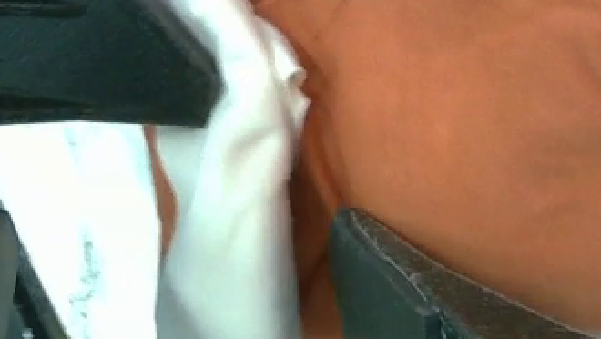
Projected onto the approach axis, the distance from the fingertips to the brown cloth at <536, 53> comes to 0.8 cm.
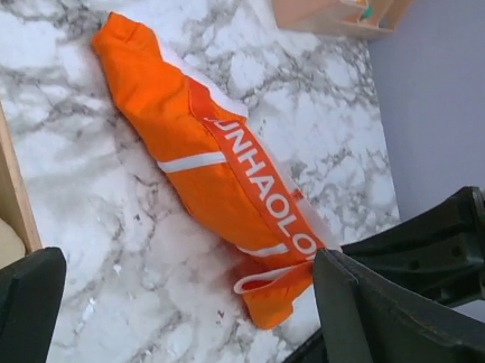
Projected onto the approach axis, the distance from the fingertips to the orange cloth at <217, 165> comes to 17.0 cm.
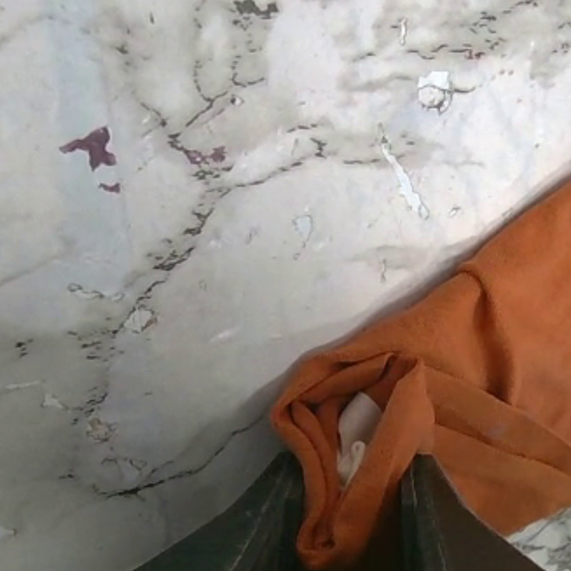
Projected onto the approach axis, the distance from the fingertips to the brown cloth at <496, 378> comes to 2.5 cm.
